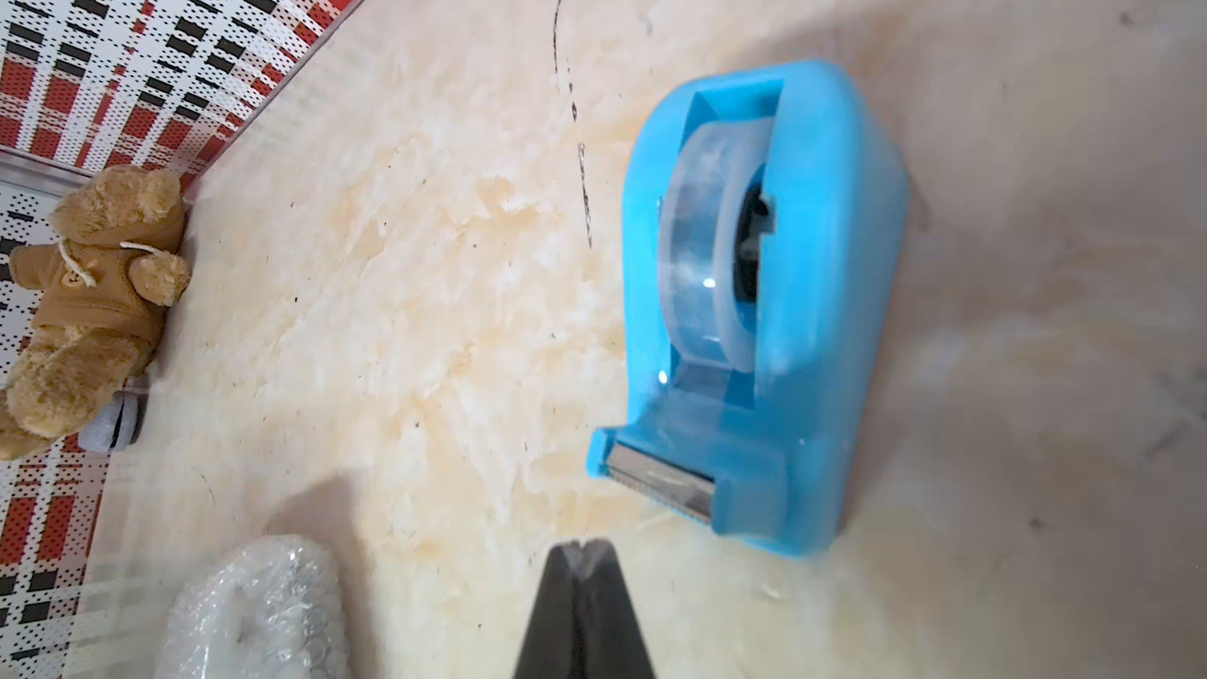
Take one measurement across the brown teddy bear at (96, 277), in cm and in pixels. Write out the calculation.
Real size ~ 28.6 cm
Edge pixels: (48, 446), (128, 165)
Apparent size = sqrt((128 - 48)**2 + (446 - 165)**2) = 292 px
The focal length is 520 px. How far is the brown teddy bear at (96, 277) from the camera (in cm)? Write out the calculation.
Distance from the camera = focal length * real size / apparent size = 520 * 28.6 / 292 = 50.9 cm
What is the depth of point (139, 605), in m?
0.45
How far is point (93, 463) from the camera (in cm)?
67.4
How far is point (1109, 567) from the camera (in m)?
0.09
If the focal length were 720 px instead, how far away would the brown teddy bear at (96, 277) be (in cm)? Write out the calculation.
Distance from the camera = focal length * real size / apparent size = 720 * 28.6 / 292 = 70.5 cm
